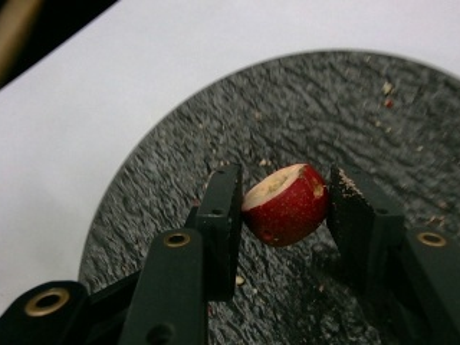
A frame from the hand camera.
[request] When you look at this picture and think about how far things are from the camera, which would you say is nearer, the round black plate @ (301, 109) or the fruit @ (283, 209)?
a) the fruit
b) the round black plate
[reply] a)
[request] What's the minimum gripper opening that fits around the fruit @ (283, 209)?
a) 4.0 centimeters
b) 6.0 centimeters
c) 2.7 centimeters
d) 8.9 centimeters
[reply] c)
